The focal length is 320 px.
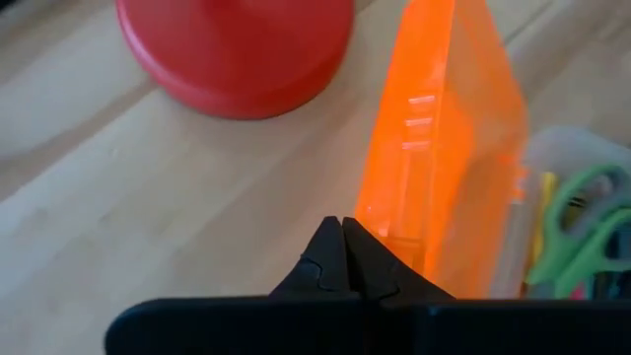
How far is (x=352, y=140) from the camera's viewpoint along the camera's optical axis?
0.20m

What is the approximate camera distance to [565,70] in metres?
0.24

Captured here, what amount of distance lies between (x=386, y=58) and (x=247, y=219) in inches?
5.49

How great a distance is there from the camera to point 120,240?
0.582 feet

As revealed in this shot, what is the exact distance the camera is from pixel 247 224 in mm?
189

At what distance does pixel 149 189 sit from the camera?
0.597ft

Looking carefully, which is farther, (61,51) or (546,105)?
(546,105)

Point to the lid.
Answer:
(445,148)

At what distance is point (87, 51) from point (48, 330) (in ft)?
0.51

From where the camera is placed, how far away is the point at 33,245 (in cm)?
17.0

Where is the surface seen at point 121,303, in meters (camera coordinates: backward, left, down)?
(-0.174, 0.108, 0.068)

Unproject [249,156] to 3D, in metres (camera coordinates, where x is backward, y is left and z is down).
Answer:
(-0.193, 0.041, -0.015)

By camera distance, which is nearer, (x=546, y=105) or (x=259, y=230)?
(x=259, y=230)

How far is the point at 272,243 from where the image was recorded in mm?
190

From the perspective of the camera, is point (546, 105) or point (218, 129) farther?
point (546, 105)

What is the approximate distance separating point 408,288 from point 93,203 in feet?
0.60

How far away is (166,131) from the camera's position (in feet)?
0.61

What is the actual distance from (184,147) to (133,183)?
0.04 meters
